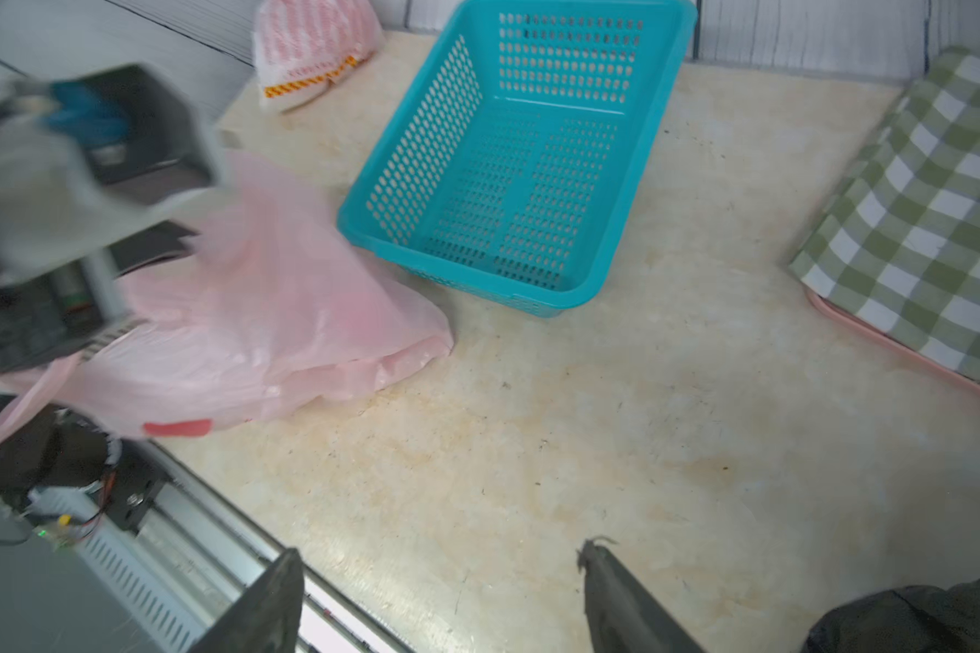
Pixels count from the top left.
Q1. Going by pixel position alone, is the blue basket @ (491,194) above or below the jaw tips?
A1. above

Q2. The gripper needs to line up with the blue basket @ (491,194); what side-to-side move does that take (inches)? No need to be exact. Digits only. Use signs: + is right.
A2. 2

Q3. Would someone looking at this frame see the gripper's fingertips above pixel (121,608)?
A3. yes

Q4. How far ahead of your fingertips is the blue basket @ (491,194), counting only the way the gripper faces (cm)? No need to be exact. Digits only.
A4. 41

